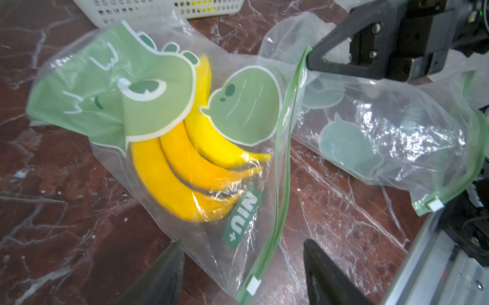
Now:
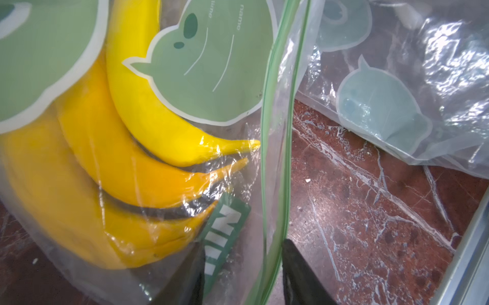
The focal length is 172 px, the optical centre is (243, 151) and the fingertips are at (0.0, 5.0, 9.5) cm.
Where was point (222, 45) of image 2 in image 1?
[250, 104]
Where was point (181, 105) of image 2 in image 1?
[226, 132]
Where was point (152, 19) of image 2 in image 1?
[209, 85]
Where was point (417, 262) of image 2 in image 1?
[377, 255]
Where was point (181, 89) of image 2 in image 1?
[224, 125]
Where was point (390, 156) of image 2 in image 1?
[356, 179]
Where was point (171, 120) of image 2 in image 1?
[221, 140]
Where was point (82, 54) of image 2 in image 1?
[187, 106]
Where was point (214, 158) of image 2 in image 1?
[244, 163]
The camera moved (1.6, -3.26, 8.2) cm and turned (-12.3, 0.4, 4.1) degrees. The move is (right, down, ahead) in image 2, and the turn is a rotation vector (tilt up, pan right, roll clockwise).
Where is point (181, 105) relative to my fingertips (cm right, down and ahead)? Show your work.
Match in image 1: (226, 132)
Lens distortion: small
With the camera's turn undone = (226, 132) rotated by (12.3, -0.4, -4.1) degrees = (221, 95)
Parallax in x = 221 - 181 = 40 px
Pixels from centre = 221 - 243 = -22 px
Depth = (focal length · move right - pixels from centre · move ahead) / parallax = (172 · 1.6 - (-22) · 8.2) / 40 = (275.2 - (-180.4)) / 40 = 455.6 / 40 = 11.4 cm
Right of the camera = (x - centre x) · depth / focal length = (181 - 243) · 11.4 / 172 = -4.1 cm
Down from the camera = (y - centre y) · depth / focal length = (105 - 151) · 11.4 / 172 = -3.0 cm
Offset = (right, down, depth) - fingertips = (-4.1, -3.0, 11.4) - (0.0, 5.0, 9.5) = (-4.1, -8.0, 1.9) cm
Between the fingers? no
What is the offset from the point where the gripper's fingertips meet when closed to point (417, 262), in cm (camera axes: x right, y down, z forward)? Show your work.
Match in image 1: (377, 255)
Lens distortion: small
With the camera's turn undone = (377, 255) rotated by (12.3, -0.4, -4.1) degrees = (368, 201)
Parallax in y = 201 - 262 = -61 px
Pixels from centre = 201 - 151 = 50 px
Depth = (focal length · move down - pixels from centre · move ahead) / parallax = (172 · (-3.26) - 50 · 8.2) / (-61) = (-560.72 - 410) / (-61) = -970.72 / (-61) = 15.9 cm
Right of the camera ≈ 16.1 cm
Down from the camera ≈ 9.7 cm
Offset = (right, down, depth) - fingertips = (16.1, 9.7, 15.9) - (0.0, 5.0, 9.5) = (16.1, 4.7, 6.4) cm
Between the fingers? no
